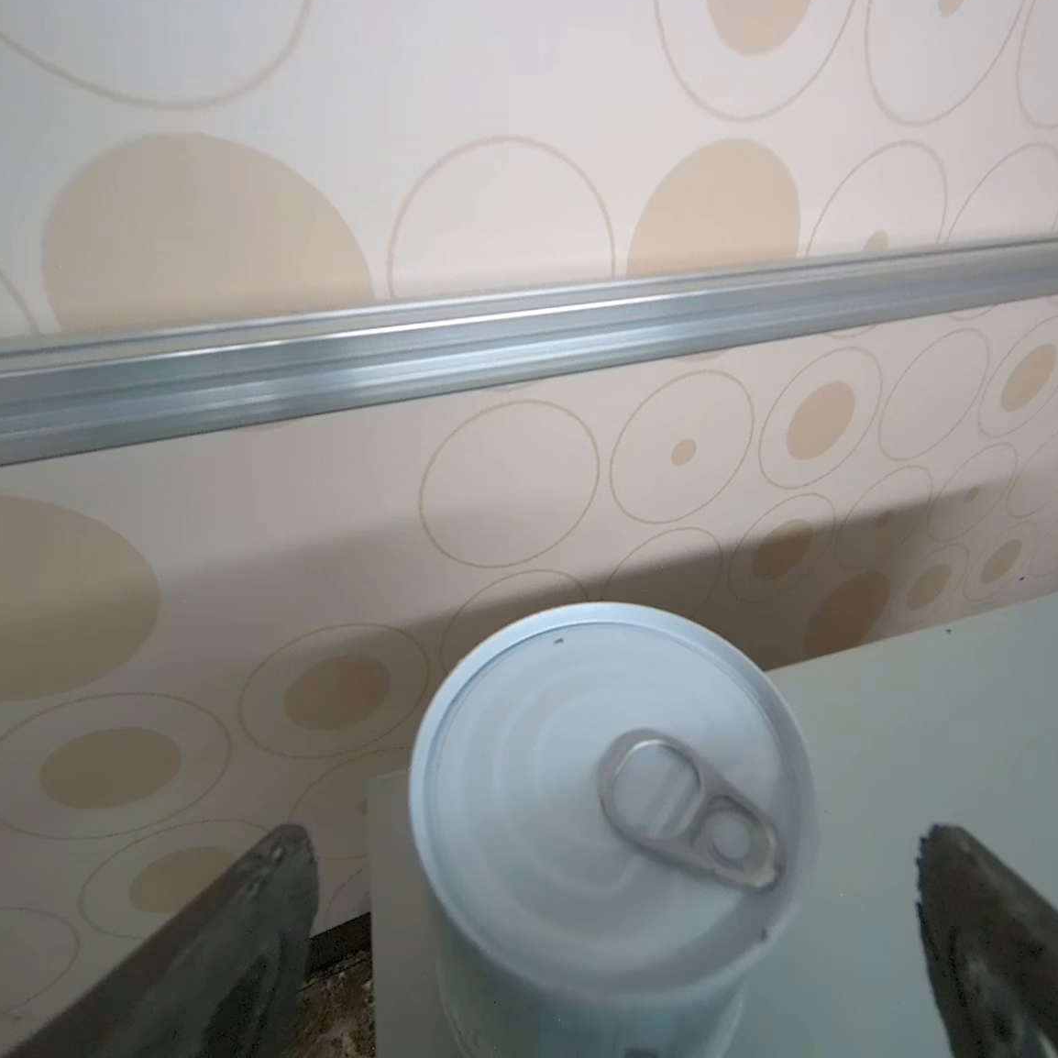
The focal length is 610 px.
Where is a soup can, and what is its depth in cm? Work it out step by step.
Location: (611, 788)
Edge pixels: (412, 830), (816, 830)
Span in the image = 816 - 412 = 404 px
Real span: about 6.9 cm
Distance from the camera = focal length * real span / span in the image = 610 * 6.9 / 404 = 10.4 cm
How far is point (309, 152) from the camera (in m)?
0.218
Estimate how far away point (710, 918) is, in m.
0.096
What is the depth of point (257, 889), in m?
0.079
